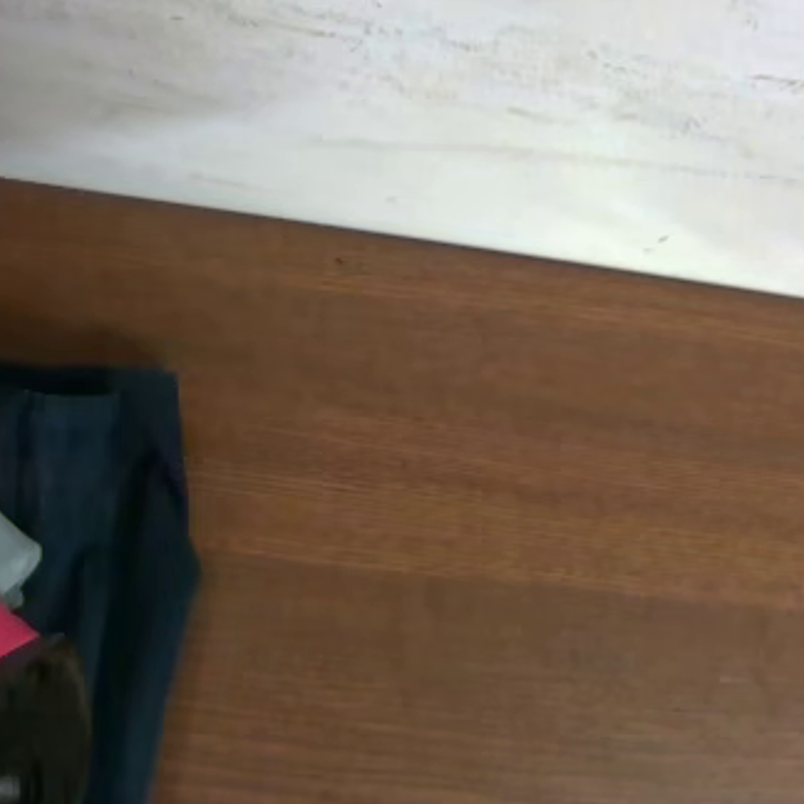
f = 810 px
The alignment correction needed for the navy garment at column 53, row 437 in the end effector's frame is 152 millimeters to the left and 67 millimeters down.
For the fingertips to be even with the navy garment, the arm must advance 175 millimeters.
